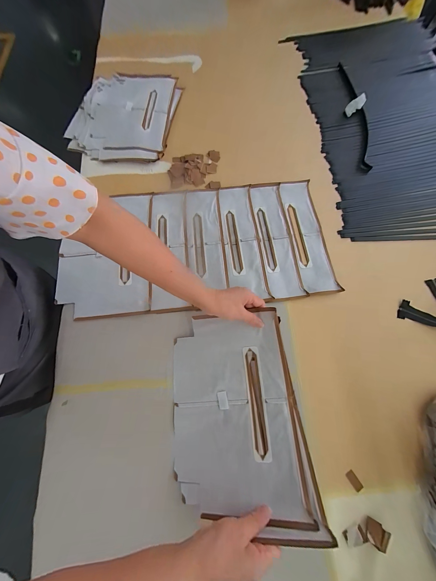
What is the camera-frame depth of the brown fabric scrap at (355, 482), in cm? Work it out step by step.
Edge pixels: (347, 471), (361, 491)
Real size across the line of sight: about 4.6 cm
Size in pixels = sqrt((361 - 347)^2 + (491 - 471)^2) = 24 px
Focal length: about 210 px
Depth = focal length * real size / size in pixels = 210 * 4.6 / 24 = 40.2 cm
